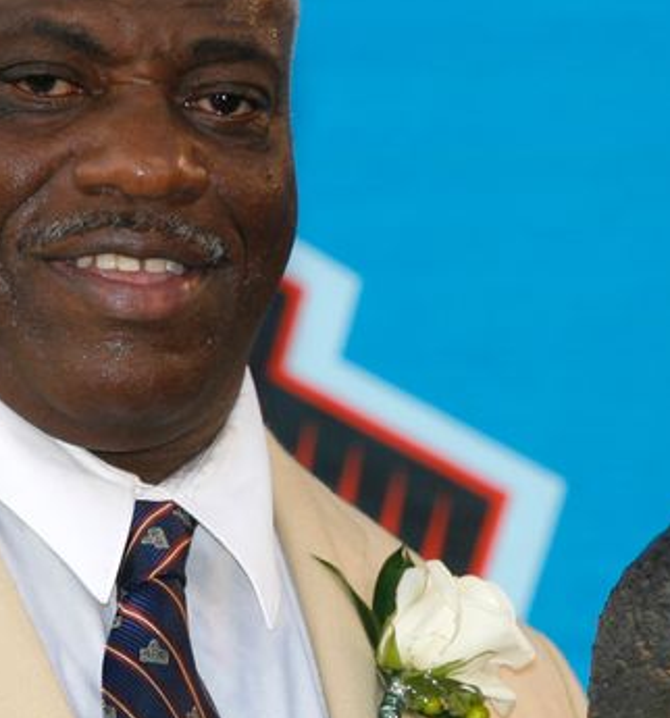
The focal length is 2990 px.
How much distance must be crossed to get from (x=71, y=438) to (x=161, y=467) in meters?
0.12

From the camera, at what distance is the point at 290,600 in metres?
3.15

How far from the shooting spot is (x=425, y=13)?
3.84m

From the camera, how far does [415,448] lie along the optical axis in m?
3.81

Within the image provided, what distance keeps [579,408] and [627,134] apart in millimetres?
355

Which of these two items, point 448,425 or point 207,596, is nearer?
point 207,596

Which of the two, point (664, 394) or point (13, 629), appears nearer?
point (13, 629)

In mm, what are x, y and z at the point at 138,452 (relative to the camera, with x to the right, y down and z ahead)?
(-199, 95, 3027)

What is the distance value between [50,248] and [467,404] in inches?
40.1

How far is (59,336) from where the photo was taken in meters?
2.91

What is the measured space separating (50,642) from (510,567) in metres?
1.06

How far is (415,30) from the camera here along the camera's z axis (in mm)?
3845

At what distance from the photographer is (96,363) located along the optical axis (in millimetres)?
2898

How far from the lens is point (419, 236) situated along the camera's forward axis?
383 cm

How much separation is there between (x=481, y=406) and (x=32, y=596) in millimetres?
1029

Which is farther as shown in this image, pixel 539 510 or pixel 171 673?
pixel 539 510

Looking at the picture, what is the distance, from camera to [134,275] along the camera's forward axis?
290cm

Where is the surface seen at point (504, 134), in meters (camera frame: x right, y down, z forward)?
(0.22, -0.29, 3.82)

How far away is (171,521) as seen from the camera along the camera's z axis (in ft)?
9.84

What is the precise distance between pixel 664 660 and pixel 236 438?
0.88 metres

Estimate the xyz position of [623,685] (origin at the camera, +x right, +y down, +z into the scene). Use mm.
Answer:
(229, 260, 2363)
